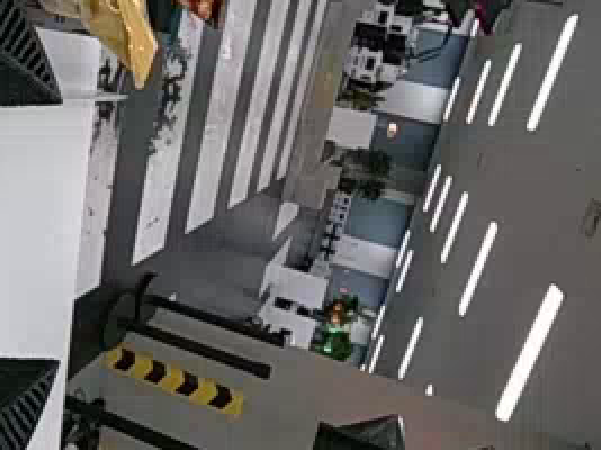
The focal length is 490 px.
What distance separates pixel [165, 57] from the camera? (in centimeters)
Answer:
230.3
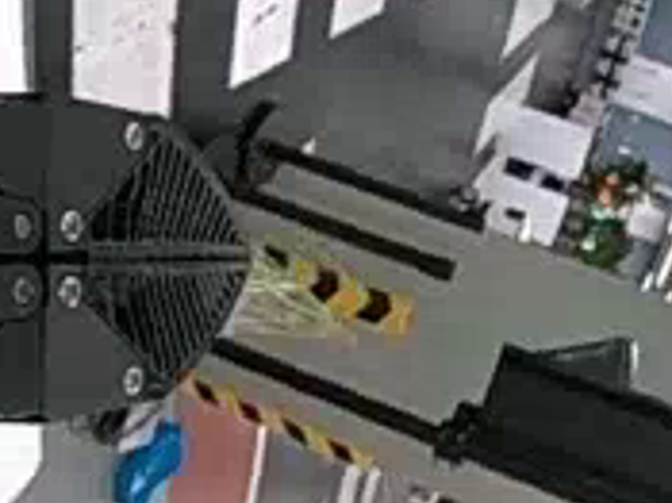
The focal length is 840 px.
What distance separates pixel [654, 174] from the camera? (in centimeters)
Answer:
1473.5
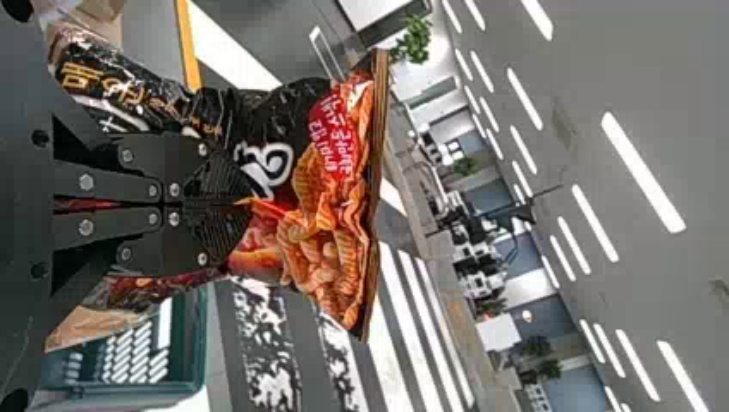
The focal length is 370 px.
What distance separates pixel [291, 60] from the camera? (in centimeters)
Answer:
421.2
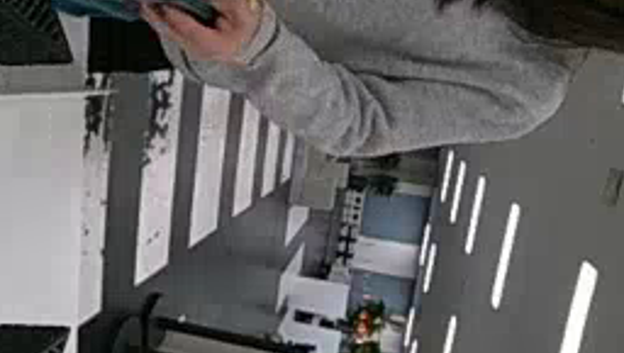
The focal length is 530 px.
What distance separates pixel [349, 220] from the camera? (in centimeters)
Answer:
1542.2
